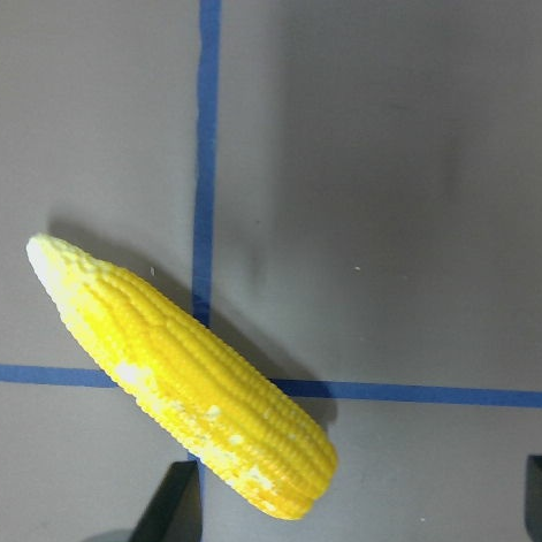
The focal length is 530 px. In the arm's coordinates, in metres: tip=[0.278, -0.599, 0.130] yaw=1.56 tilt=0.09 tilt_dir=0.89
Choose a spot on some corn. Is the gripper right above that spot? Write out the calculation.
Corn: pixel (182, 373)
Spot straight below the gripper: (323, 339)
Gap right in the image ~ -0.070 m
Gap up in the image ~ -0.001 m
Image right, in the arm's axes = (cos(yaw), sin(yaw)) = (cos(1.56), sin(1.56)) = (0.011, 1.000)
Image up, in the arm's axes = (-sin(yaw), cos(yaw)) = (-1.000, 0.011)
Move = gap right * image right + gap up * image up = -0.070 * (0.011, 1.000) + (-0.001) * (-1.000, 0.011) = (0.000, -0.070) m
Goal = tip + move = (0.278, -0.599) + (0.000, -0.070) = (0.278, -0.669) m
Distance to move = sqrt(0.000**2 + (-0.070)**2) = 0.070 m
Lined up (within 0.02 m)? 0.070 >= 0.02, so no
